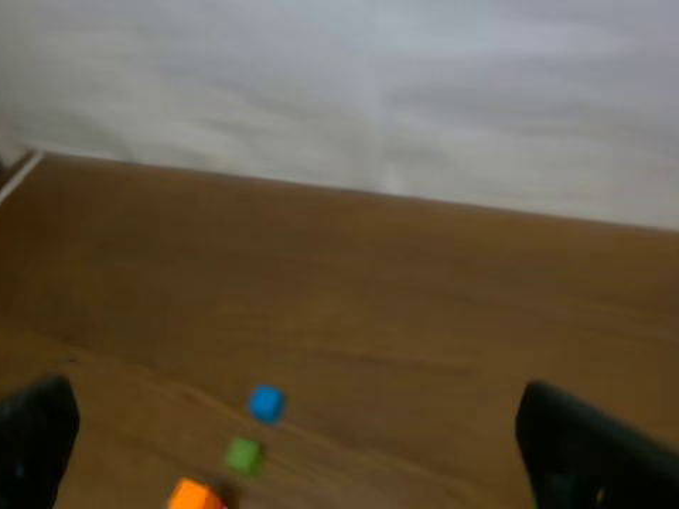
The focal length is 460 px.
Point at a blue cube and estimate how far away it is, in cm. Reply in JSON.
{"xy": [265, 403], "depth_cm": 48.9}
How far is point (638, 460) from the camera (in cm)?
6.6
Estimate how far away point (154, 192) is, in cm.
80.3
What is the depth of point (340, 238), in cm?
64.9
